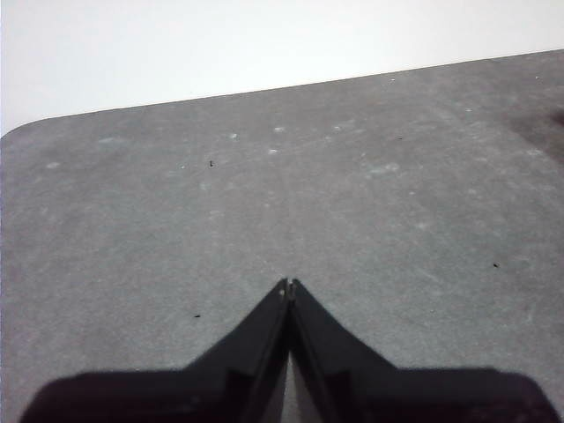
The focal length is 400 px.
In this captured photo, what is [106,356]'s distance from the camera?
10.22 inches

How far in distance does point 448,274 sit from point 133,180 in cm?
35.5

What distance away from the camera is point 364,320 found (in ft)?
0.861

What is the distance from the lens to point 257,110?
62.9cm

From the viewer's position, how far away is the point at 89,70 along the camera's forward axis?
656 millimetres

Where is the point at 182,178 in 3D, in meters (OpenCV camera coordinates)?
(-0.122, -0.039, 0.460)

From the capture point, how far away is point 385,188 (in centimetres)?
39.9

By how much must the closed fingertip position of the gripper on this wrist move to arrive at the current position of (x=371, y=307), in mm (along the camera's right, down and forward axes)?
(56, 38, 139)

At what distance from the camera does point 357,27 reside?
67.2cm

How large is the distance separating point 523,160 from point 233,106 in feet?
1.413

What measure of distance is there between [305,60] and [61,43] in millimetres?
390

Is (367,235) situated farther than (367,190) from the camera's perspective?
No

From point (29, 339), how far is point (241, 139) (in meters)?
0.341

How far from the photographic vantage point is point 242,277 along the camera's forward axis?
31.0 centimetres

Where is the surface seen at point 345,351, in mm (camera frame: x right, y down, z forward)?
(12, 30, 85)

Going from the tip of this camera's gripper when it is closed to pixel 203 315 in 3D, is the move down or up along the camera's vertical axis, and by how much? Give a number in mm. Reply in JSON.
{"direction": "down", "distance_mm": 45}

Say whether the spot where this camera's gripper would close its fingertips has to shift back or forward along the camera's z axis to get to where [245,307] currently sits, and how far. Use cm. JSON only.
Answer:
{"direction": "forward", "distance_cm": 15.0}

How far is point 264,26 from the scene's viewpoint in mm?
653

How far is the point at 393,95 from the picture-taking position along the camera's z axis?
624 mm

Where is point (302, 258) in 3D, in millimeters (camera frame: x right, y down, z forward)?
(11, 38, 321)

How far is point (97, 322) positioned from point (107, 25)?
0.521 meters

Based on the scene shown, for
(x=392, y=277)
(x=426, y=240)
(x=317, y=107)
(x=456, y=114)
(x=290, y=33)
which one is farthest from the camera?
(x=290, y=33)

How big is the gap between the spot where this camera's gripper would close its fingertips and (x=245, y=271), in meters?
0.186

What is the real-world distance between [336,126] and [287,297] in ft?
1.500

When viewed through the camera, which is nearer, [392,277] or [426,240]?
[392,277]

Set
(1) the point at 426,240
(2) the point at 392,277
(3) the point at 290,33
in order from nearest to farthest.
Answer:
(2) the point at 392,277 → (1) the point at 426,240 → (3) the point at 290,33
